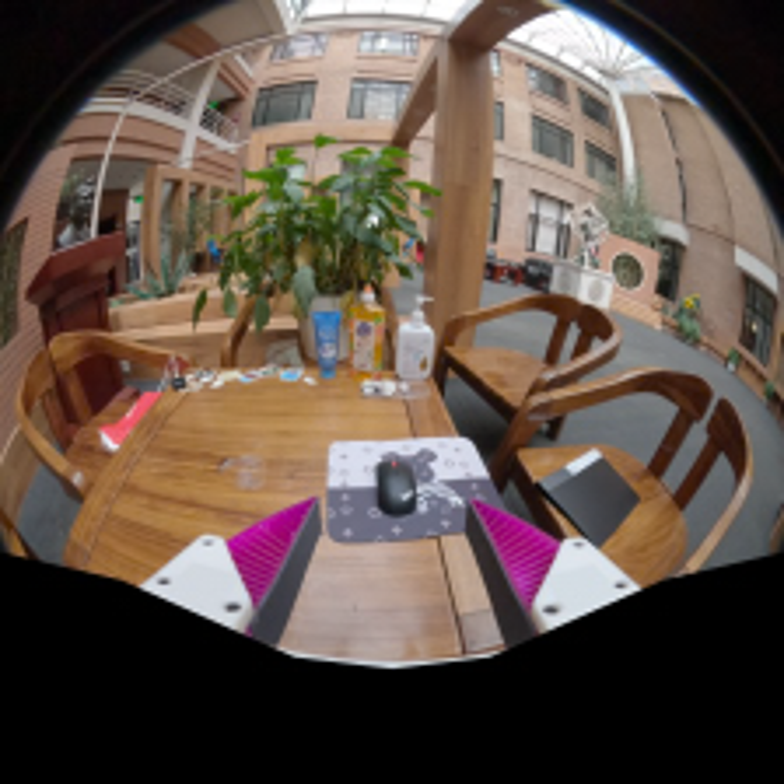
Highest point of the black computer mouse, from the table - 0.033 meters.
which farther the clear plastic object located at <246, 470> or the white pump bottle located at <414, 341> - The white pump bottle.
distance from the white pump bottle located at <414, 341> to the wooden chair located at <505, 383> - 0.592 meters.
